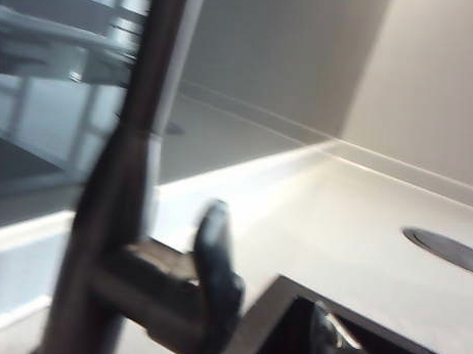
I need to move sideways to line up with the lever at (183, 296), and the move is 0.4 cm to the right.
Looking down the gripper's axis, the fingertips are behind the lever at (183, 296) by 7.9 cm.
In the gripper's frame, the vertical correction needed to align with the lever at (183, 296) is 7.9 cm down.
